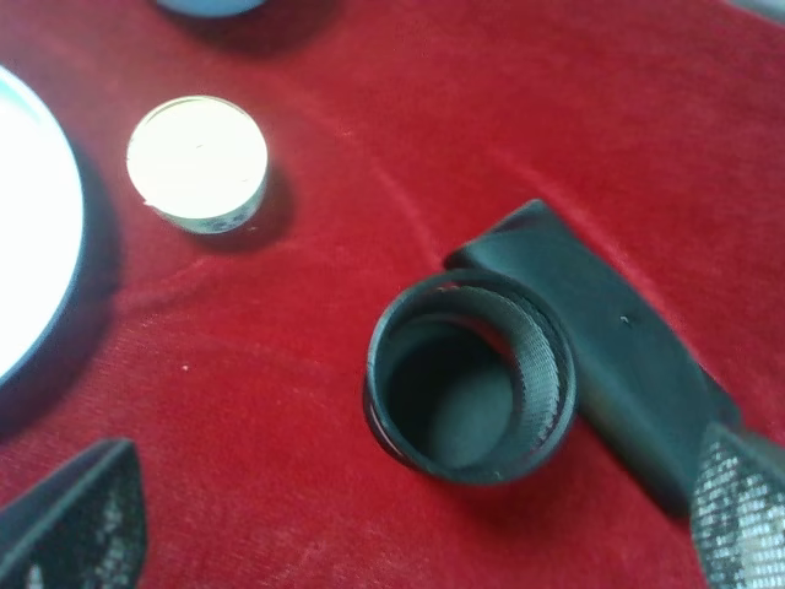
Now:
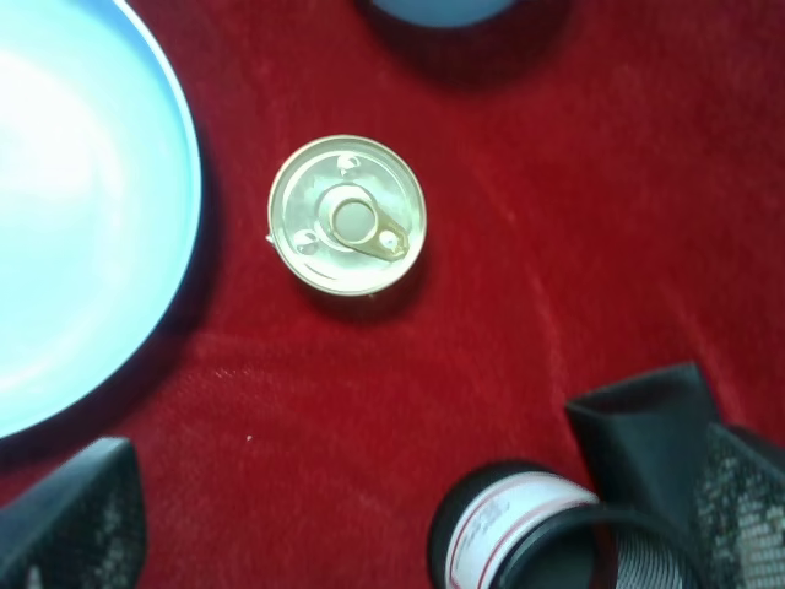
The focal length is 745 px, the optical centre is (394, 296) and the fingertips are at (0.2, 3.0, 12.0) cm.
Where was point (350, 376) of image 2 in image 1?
[254, 295]
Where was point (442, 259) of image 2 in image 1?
[302, 183]
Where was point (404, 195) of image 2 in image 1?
[240, 130]
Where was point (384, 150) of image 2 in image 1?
[217, 102]
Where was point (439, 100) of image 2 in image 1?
[261, 66]
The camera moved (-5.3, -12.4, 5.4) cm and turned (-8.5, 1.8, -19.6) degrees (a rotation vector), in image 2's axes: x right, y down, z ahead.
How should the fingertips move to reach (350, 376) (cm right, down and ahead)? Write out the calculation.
Same point in image 1: (254, 295)
Lens distortion: small
Without the rotation = (254, 295) rotated by (8.5, -1.8, 19.6) degrees = (255, 133)
Parallax in y = 133 − 376 = -243 px
Pixels from centre = 133 − 296 = -163 px
Depth = (focal length × move down − pixels from centre × move ahead) ÷ parallax = (745 × (-12.4) − (-163) × 5.4) ÷ (-243) = (-9238 − (-880.2)) ÷ (-243) = -8357.8 ÷ (-243) = 34.4 cm
Right of the camera = (x − centre x) × depth ÷ focal length = (350 − 394) × 34.4 ÷ 745 = -2.0 cm
Down from the camera = (y − centre y) × depth ÷ focal length = (376 − 296) × 34.4 ÷ 745 = 3.7 cm
From the fingertips = (right, down, depth) − fingertips = (-2.0, 3.7, 34.4) − (0.2, 3.0, 12.0) = (-2.2, 0.7, 22.4) cm
Between the fingers? no
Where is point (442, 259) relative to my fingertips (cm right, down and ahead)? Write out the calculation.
Same point in image 1: (302, 183)
Lens distortion: small
Without the rotation = (302, 183) rotated by (8.5, -1.8, 19.6) degrees = (339, 38)
Parallax in y = 38 − 259 = -221 px
Pixels from centre = 38 − 296 = -258 px
Depth = (focal length × move down − pixels from centre × move ahead) ÷ parallax = (745 × (-12.4) − (-258) × 5.4) ÷ (-221) = (-9238 − (-1393.2)) ÷ (-221) = -7844.8 ÷ (-221) = 35.5 cm
Right of the camera = (x − centre x) × depth ÷ focal length = (442 − 394) × 35.5 ÷ 745 = 2.3 cm
Down from the camera = (y − centre y) × depth ÷ focal length = (259 − 296) × 35.5 ÷ 745 = -1.8 cm
From the fingertips = (right, down, depth) − fingertips = (2.3, -1.8, 35.5) − (0.2, 3.0, 12.0) = (2.1, -4.8, 23.5) cm
Between the fingers? no
